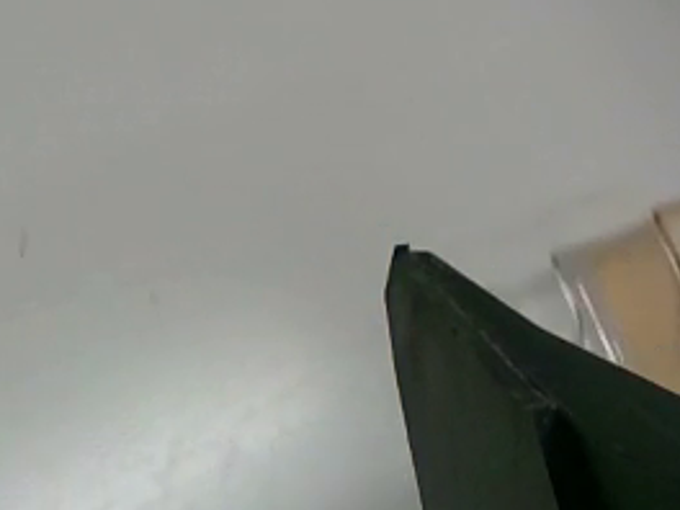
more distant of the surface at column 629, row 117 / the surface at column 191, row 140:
surface at column 629, row 117
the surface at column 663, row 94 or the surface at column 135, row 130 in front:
surface at column 135, row 130
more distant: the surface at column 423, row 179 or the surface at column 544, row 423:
surface at column 423, row 179
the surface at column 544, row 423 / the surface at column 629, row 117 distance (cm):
64.7
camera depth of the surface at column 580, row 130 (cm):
67.6
